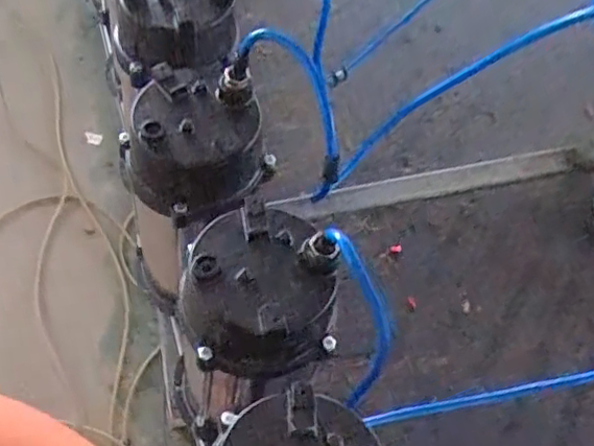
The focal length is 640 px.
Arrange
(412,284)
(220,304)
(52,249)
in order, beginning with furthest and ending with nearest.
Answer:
(52,249)
(412,284)
(220,304)

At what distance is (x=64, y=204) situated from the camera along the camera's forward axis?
1.669 m

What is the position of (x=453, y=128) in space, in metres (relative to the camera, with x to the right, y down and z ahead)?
(0.199, -0.119, 0.927)

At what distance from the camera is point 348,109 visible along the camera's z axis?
3.036 feet

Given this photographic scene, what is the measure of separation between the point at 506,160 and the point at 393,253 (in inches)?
8.37

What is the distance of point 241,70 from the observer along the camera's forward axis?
1.787 ft

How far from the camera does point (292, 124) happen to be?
2.991 ft

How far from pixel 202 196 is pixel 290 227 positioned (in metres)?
0.099

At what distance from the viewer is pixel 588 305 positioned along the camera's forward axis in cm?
79.0

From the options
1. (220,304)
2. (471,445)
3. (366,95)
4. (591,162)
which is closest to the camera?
(220,304)

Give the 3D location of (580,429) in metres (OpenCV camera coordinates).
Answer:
(0.279, 0.210, 0.687)

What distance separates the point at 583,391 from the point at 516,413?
0.068 meters

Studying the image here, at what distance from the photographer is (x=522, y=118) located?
3.101ft

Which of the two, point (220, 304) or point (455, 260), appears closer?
point (220, 304)

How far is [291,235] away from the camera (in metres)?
0.489

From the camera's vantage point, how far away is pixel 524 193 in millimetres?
853

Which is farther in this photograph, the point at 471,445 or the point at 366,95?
the point at 366,95

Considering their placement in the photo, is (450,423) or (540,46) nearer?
(450,423)

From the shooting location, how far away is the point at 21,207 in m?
1.705

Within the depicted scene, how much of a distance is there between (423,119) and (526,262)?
0.236 meters

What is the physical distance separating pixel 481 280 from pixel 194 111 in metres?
0.414

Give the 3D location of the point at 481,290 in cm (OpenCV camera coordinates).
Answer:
(20.5, 8.1, 78.2)

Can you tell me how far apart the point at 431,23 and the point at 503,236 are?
0.401m
